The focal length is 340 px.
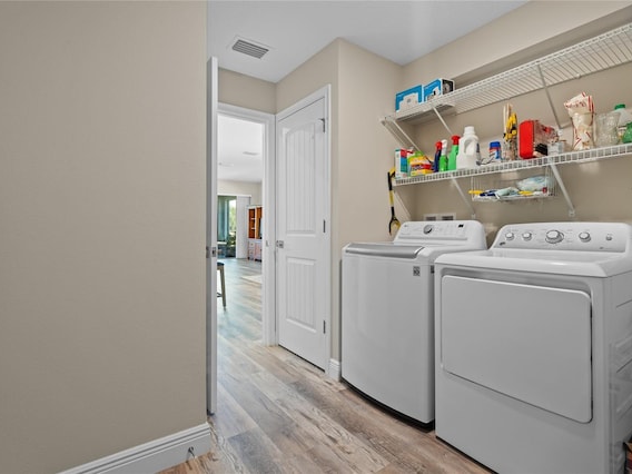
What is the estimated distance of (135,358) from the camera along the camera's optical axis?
1410mm

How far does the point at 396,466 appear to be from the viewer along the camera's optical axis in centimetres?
149

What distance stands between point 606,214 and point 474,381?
3.68 ft

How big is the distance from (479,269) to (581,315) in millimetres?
386

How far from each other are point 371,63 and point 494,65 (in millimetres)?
819

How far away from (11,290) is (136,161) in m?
0.63

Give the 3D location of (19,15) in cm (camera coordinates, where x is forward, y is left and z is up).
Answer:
(118, 102, 77)

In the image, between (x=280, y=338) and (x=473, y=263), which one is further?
(x=280, y=338)

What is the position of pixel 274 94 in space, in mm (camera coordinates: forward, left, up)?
(3039, 372, 1270)

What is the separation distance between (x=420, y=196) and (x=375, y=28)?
124 cm

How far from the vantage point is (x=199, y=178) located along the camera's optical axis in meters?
1.57

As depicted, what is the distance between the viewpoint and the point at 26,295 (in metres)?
1.20

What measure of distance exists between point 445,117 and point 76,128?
2290 mm

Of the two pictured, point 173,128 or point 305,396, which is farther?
point 305,396

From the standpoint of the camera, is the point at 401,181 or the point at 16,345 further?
the point at 401,181

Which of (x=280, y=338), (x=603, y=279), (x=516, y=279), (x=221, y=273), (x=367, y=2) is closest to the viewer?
(x=603, y=279)

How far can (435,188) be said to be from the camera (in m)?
2.61

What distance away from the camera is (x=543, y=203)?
6.57 feet

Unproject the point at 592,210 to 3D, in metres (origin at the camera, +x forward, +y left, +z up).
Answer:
(1.81, -1.45, 0.14)

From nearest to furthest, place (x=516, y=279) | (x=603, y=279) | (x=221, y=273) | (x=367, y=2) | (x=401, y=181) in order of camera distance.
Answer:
(x=603, y=279), (x=516, y=279), (x=367, y=2), (x=401, y=181), (x=221, y=273)

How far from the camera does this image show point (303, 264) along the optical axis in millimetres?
2742

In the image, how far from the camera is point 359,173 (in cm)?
244

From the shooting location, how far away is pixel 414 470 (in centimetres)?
148
